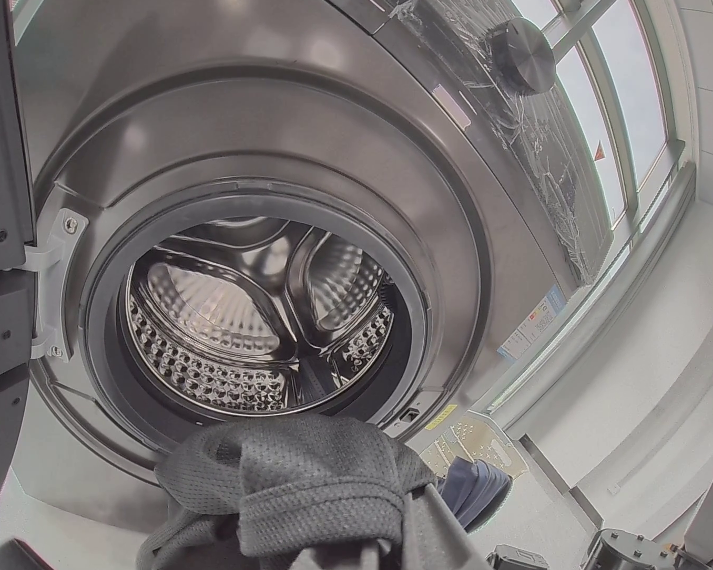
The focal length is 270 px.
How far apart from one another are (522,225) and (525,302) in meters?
0.102

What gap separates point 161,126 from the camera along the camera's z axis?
13.4 cm

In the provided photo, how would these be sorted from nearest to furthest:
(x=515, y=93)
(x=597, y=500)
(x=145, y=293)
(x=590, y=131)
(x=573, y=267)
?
(x=515, y=93) → (x=573, y=267) → (x=145, y=293) → (x=590, y=131) → (x=597, y=500)

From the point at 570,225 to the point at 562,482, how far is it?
228.0 centimetres

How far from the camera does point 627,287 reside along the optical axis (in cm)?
146.8

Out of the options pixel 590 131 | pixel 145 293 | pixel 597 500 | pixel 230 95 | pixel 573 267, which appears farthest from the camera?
pixel 597 500

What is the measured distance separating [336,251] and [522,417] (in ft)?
6.957

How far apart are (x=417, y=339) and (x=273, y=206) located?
0.177 metres

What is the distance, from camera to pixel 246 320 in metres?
0.519

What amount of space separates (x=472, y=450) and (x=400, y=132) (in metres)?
1.054

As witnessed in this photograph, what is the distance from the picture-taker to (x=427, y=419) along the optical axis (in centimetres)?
33.4

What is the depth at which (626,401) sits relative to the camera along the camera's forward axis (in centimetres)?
126.3

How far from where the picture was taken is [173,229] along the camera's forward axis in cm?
15.8

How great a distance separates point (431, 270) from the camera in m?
0.234

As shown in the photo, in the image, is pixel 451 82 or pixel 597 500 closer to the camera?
pixel 451 82

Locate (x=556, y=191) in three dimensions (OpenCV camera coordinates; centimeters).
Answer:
(18.0, -9.3, 21.0)

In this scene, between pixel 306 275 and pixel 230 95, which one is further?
pixel 306 275

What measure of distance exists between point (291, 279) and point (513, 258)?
37.4 cm

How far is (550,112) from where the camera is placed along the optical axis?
17.9cm

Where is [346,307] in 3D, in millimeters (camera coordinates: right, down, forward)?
(-22, 45, 565)

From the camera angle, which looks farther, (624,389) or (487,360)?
(624,389)

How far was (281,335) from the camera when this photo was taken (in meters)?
0.556

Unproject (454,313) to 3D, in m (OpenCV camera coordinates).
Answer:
(0.099, 0.028, 0.265)
